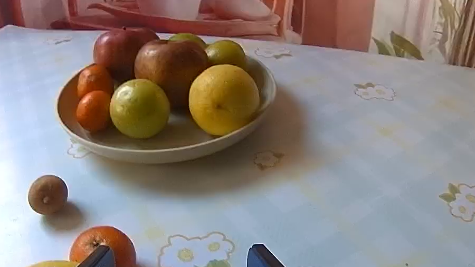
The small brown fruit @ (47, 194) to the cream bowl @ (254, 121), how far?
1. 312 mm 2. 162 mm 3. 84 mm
2. 162 mm
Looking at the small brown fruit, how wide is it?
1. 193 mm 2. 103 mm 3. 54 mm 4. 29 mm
4. 29 mm
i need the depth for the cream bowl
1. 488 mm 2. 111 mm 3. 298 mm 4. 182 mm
3. 298 mm
